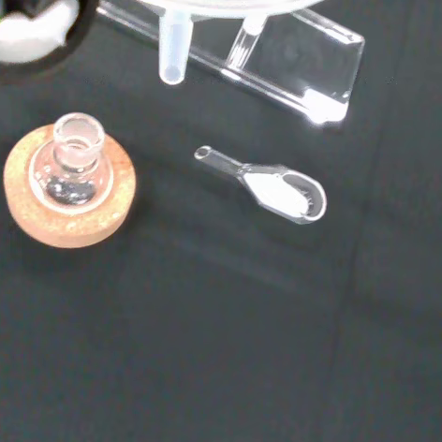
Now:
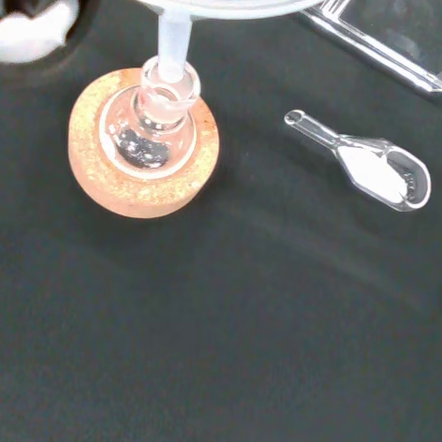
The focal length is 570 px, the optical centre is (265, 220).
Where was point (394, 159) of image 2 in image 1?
[292, 181]
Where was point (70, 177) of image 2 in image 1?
[10, 217]
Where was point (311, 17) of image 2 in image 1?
[214, 67]
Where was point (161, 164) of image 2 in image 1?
[86, 200]
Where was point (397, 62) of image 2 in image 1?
[292, 99]
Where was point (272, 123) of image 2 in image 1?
[184, 158]
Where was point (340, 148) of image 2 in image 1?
[245, 175]
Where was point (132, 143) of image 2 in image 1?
[57, 185]
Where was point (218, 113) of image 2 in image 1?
[135, 154]
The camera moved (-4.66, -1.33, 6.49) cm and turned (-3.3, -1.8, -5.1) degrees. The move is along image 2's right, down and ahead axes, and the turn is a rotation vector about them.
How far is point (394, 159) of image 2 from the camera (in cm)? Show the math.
Match in image 1: (292, 181)
Lens distortion: small
Corrected for the turn = (292, 181) rotated by (3.3, 1.8, 5.1) degrees = (315, 151)
Shift in x = 315 - 394 = -79 px
Pixels from centre = 315 - 265 = 50 px
Depth = (focal length * move right - pixels from centre * move ahead) / shift = (570 * (-4.66) - 50 * 6.49) / (-79) = (-2656.2 - 324.5) / (-79) = -2980.7 / (-79) = 37.7 cm
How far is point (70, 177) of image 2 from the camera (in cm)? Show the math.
Match in image 1: (10, 217)
Lens distortion: small
Corrected for the turn = (10, 217) rotated by (3.3, 1.8, 5.1) degrees = (33, 163)
Shift in x = 33 - 70 = -37 px
Pixels from centre = 33 - 265 = -232 px
Depth = (focal length * move right - pixels from centre * move ahead) / shift = (570 * (-4.66) - (-232) * 6.49) / (-37) = (-2656.2 - (-1505.68)) / (-37) = -1150.52 / (-37) = 31.1 cm
